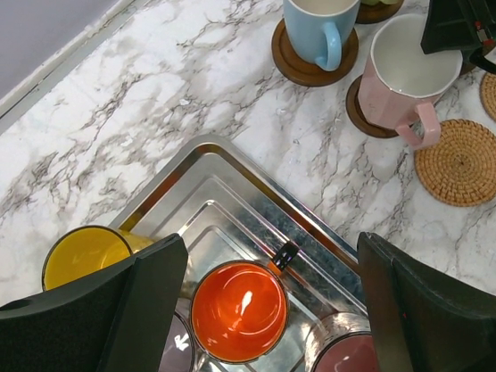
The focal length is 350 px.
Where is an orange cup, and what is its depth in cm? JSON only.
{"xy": [240, 304], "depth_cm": 36.5}
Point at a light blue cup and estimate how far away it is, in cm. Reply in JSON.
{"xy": [321, 5], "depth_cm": 41.3}
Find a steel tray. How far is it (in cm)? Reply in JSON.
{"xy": [210, 196], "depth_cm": 41.4}
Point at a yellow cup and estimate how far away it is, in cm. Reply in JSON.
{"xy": [89, 248], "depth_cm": 35.5}
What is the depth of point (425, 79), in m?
0.36
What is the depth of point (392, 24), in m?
0.32
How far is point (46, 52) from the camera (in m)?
0.46
